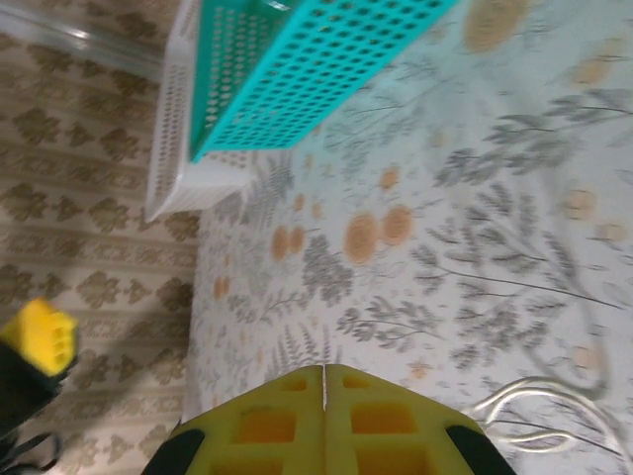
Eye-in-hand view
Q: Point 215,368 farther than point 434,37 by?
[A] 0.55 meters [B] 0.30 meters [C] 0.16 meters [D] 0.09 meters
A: B
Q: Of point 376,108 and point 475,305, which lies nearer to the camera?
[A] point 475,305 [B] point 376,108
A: A
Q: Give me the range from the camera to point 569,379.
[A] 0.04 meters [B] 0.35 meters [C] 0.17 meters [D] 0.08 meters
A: C
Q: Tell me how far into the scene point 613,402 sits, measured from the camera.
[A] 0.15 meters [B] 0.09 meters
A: A
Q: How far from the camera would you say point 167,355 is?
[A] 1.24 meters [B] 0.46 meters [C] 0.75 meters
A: C
